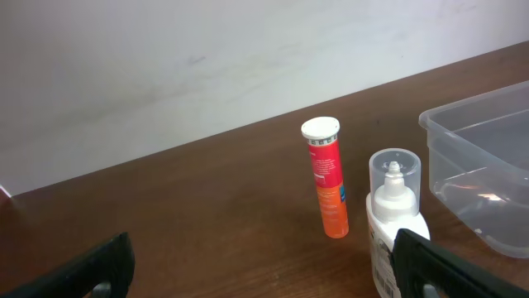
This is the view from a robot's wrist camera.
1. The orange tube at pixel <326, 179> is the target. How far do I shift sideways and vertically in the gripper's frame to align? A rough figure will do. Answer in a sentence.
Shift 6 centimetres right and 7 centimetres down.
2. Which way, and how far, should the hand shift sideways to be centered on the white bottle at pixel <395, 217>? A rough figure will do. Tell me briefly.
Close to 9 centimetres right.
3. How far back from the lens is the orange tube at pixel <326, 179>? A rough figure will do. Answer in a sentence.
It's about 26 centimetres away.
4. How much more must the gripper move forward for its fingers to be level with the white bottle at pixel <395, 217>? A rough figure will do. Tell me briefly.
Roughly 7 centimetres ahead of the tips.
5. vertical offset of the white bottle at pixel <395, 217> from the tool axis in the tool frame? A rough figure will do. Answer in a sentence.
Go 5 centimetres down.
